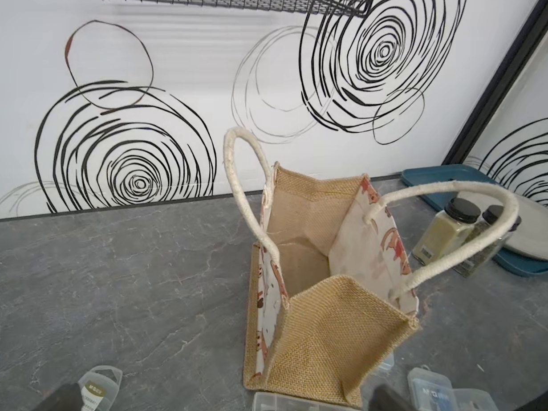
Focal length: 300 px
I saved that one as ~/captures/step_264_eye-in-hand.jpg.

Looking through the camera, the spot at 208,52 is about forty-eight centimetres away.
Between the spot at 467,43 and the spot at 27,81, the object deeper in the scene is the spot at 467,43.
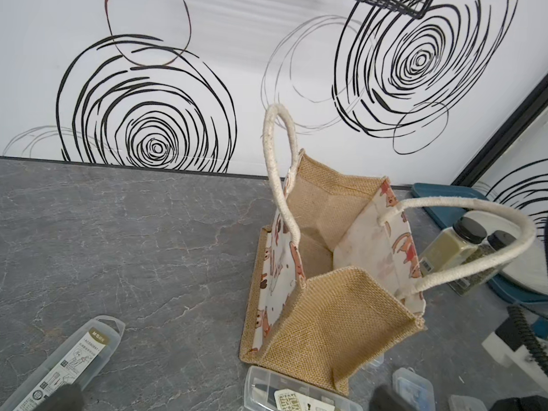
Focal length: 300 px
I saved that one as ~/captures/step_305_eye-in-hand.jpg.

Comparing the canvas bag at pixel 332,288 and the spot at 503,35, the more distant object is the spot at 503,35.
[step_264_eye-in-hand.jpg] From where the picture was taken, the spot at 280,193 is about forty-one centimetres away.
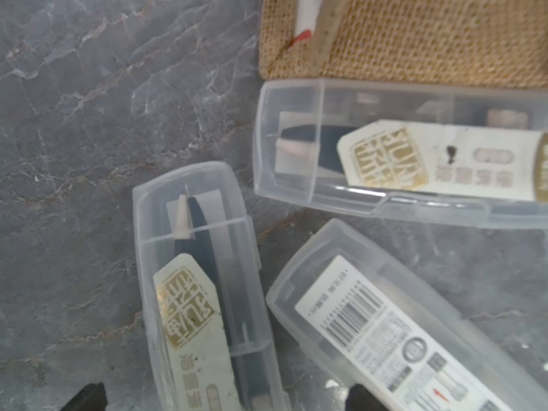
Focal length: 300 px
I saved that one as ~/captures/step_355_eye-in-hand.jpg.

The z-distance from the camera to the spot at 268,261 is twelve centimetres.
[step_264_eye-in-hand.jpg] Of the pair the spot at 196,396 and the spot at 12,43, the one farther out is the spot at 12,43.
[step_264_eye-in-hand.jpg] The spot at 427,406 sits thirty-five centimetres from the camera.
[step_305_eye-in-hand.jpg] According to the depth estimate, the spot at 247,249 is forty-six centimetres from the camera.
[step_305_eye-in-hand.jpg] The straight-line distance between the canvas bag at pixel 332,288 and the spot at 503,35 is sixty-one centimetres.
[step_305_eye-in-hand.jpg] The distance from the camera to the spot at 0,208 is thirty-six centimetres.
